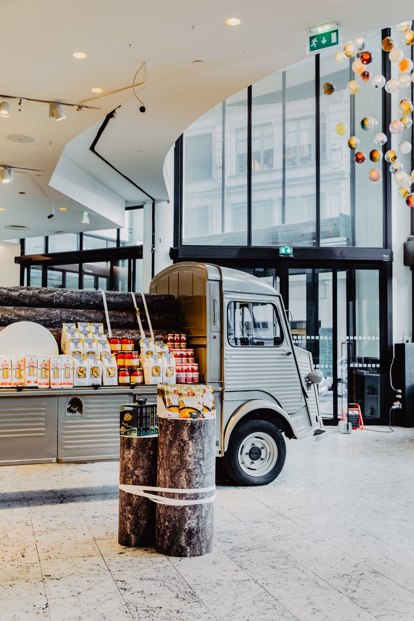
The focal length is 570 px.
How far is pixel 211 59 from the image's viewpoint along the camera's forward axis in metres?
5.50

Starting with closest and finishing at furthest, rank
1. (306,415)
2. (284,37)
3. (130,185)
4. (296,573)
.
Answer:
(296,573) → (284,37) → (306,415) → (130,185)

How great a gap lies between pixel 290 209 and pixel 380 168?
1944 mm

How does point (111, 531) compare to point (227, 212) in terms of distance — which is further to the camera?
point (227, 212)

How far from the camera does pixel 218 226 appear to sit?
10750mm

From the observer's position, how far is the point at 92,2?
4.43 meters

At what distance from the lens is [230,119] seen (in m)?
11.2

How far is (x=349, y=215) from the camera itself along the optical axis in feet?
35.3

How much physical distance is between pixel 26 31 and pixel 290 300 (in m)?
6.97

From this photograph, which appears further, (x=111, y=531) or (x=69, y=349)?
(x=69, y=349)

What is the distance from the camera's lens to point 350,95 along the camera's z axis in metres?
11.2

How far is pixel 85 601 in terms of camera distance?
312 cm

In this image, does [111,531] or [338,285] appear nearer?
[111,531]

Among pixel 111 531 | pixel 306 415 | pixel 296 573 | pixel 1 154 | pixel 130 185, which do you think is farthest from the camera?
pixel 130 185

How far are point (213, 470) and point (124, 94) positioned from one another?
13.6 ft

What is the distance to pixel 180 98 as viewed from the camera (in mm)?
6715

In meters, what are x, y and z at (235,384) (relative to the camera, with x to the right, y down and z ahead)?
(0.28, 0.75, 5.69)

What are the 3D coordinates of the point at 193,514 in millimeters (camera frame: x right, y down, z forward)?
(-92, 1361, 3791)

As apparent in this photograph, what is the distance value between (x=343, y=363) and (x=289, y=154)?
416 centimetres

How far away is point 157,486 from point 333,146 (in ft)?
28.6

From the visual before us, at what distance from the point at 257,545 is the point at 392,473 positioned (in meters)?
3.10

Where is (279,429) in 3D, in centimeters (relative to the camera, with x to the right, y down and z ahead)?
(77, 128, 608)

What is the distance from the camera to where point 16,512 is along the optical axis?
16.0 ft
